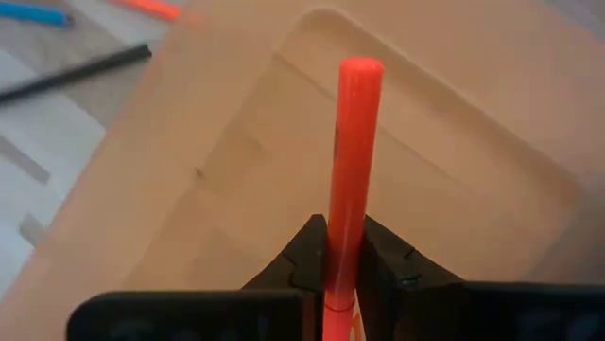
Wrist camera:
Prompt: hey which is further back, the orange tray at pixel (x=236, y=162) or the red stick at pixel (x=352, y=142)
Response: The orange tray, I'd say.

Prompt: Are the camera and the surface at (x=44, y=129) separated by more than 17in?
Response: no

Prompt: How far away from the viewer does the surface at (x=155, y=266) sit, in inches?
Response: Approximately 6.9in.

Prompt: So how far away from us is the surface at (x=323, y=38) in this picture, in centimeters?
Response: Its depth is about 15.8cm.

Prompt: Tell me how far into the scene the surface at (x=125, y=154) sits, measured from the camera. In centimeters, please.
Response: Approximately 17.5cm.

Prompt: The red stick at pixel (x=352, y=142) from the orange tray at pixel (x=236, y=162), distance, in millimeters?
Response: About 102mm, straight-line.

